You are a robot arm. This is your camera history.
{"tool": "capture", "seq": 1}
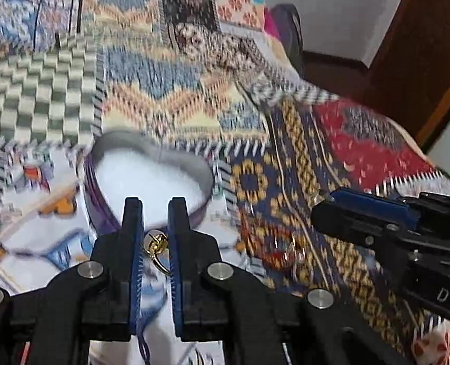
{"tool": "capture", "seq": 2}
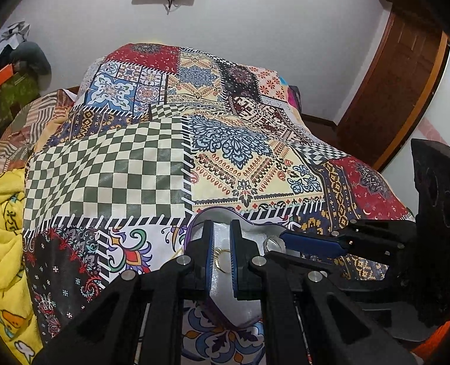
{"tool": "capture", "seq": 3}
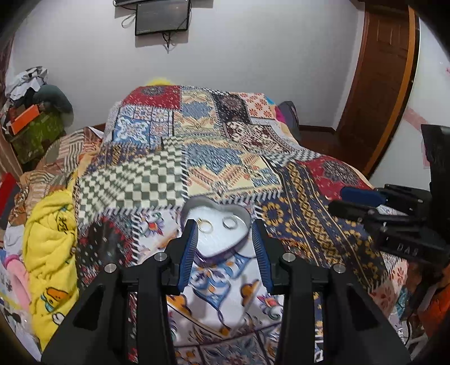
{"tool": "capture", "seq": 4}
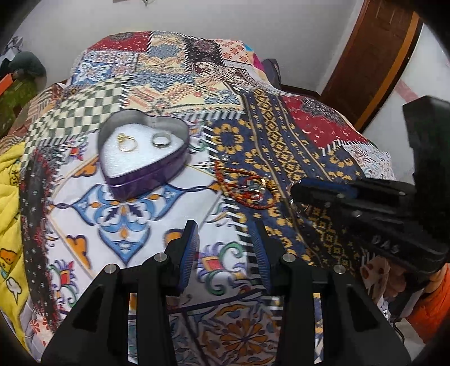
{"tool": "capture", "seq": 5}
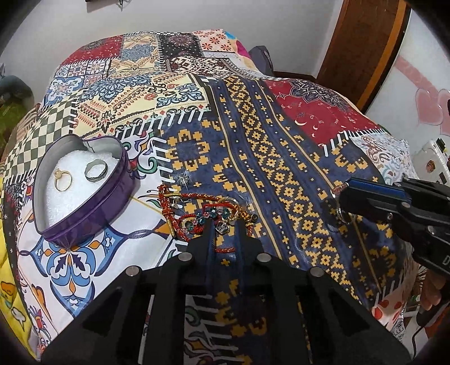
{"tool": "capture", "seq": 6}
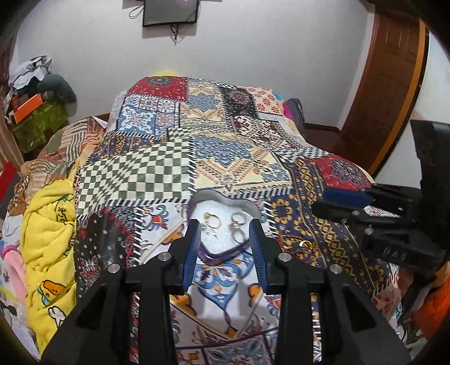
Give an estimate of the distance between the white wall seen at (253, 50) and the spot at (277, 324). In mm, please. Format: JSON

{"result_mm": 1579}

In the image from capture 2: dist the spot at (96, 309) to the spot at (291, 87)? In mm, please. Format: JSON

{"result_mm": 1708}

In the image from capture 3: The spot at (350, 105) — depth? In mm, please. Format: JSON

{"result_mm": 1526}

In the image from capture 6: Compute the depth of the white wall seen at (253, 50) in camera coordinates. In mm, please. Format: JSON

{"result_mm": 1110}

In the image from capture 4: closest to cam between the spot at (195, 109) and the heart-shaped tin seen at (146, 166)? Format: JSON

{"result": "heart-shaped tin seen at (146, 166)"}

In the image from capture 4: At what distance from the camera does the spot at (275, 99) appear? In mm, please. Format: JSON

{"result_mm": 262}

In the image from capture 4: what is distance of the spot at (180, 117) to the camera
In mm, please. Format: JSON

{"result_mm": 202}

